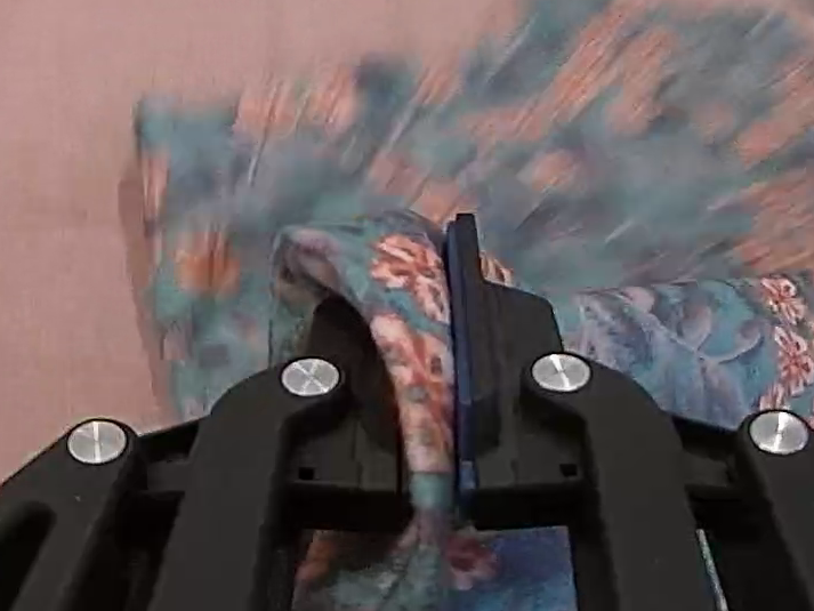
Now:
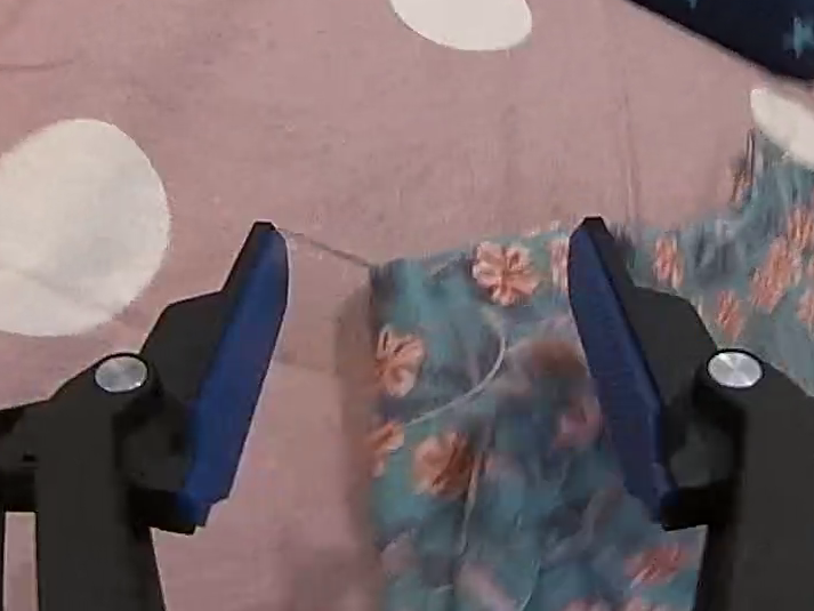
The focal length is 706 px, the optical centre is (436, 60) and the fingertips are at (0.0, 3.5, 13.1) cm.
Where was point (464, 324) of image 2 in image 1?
[211, 151]
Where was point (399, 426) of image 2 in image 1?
[158, 241]
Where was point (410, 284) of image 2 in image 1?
[152, 121]
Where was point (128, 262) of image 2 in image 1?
out of view
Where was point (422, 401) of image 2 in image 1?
[172, 214]
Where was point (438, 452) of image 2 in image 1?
[196, 257]
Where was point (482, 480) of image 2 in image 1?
[240, 276]
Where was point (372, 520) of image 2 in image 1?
[154, 325]
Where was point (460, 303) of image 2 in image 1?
[210, 137]
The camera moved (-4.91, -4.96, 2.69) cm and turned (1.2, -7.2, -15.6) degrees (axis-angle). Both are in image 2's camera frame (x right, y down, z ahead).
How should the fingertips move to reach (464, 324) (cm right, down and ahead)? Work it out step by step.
In image 1: (211, 151)
Lens distortion: small
Corrected for the turn = (211, 151) rotated by (-1.2, 7.2, 15.6) degrees = (287, 112)
Disparity in y = 112 - 324 = -212 px
Pixels from centre = 112 - 60 = 52 px
Depth = (focal length · move down - pixels from centre · move ahead) / disparity = (706 · (-4.96) - 52 · 2.69) / (-212) = (-3501.76 - 139.88) / (-212) = -3641.64 / (-212) = 17.2 cm
Right of the camera ≈ 0.7 cm
Down from the camera ≈ 6.8 cm
Offset = (right, down, depth) - fingertips = (0.7, 6.8, 17.2) - (0.0, 3.5, 13.1) = (0.7, 3.3, 4.1) cm
If I closed now, would that point be between the fingertips? no
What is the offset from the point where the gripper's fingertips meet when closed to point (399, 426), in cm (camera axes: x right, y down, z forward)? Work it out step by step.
In image 1: (158, 241)
Lens distortion: too large to triangulate
Depth by eye ≈ 14.9 cm
Right of the camera ≈ -0.9 cm
Down from the camera ≈ 8.5 cm
Offset = (right, down, depth) - fingertips = (-0.9, 8.5, 14.9) - (0.0, 3.5, 13.1) = (-0.9, 5.0, 1.8) cm
If I closed now, would that point be between the fingertips? no
